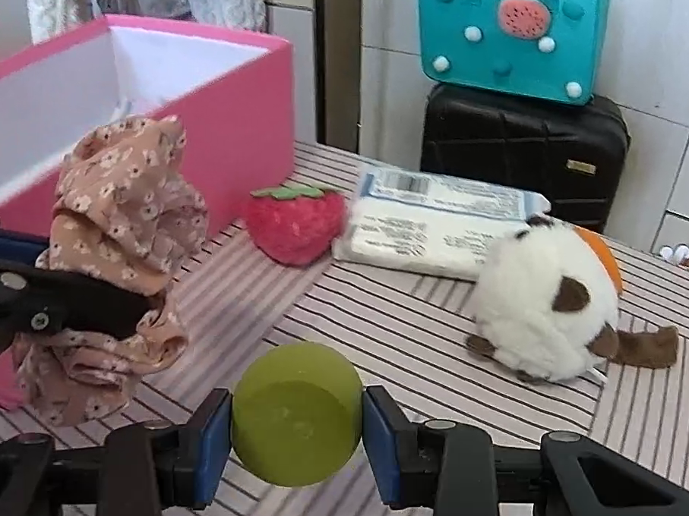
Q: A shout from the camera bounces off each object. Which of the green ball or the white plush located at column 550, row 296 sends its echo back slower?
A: the white plush
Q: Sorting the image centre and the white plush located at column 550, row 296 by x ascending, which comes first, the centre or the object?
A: the centre
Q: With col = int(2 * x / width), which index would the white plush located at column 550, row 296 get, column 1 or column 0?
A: column 1
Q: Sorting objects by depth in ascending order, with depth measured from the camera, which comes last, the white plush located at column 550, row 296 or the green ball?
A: the white plush
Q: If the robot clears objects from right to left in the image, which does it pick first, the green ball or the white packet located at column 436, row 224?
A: the white packet
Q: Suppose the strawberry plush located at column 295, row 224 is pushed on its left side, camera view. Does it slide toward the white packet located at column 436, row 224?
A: yes
